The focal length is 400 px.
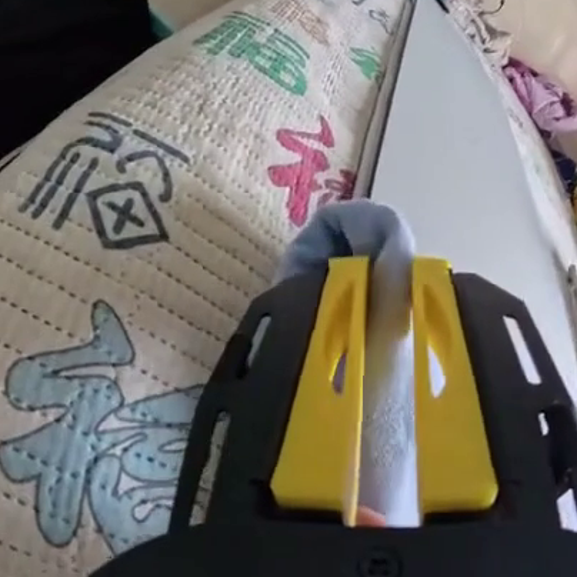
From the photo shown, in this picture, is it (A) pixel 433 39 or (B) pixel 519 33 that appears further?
(B) pixel 519 33

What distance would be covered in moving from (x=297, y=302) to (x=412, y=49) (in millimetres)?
605

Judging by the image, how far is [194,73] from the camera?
0.241 metres

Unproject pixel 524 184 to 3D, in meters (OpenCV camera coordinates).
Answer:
(0.526, -0.232, 0.774)

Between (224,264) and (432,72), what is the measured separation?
574mm

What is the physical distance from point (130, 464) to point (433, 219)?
30.7 cm

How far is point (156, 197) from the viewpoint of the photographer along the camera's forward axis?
18.5 cm

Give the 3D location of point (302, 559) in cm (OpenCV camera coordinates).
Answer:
(0.0, 3.9, 5.1)

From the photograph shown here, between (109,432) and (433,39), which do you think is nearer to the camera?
(109,432)

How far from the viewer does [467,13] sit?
1.233 m

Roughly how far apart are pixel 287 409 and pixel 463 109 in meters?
0.711

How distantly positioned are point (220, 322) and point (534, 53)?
2282 millimetres

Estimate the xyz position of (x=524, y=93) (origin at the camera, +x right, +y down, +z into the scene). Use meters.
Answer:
(1.121, -0.960, 1.570)

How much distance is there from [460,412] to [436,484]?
16 mm

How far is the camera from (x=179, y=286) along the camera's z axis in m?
0.175

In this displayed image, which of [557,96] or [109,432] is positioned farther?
[557,96]

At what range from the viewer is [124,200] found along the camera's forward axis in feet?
0.576

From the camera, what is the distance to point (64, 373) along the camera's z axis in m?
0.133

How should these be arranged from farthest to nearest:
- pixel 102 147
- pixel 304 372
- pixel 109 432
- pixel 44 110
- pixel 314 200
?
pixel 44 110 → pixel 314 200 → pixel 102 147 → pixel 109 432 → pixel 304 372

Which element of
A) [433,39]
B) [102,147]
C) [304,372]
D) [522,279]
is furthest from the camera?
[433,39]

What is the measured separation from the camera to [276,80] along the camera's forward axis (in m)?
0.285

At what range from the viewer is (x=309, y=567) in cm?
5.0

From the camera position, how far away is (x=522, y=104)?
1515 millimetres
